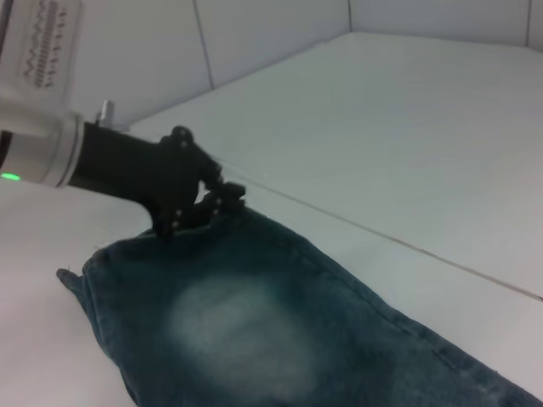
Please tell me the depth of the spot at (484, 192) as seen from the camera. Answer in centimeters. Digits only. 58.5
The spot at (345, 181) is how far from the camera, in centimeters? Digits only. 65.1
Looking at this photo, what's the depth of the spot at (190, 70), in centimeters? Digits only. 98.7
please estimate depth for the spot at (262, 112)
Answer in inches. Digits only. 35.4
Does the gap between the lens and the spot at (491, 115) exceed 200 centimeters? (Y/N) N
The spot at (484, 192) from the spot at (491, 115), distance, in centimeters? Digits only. 21.1
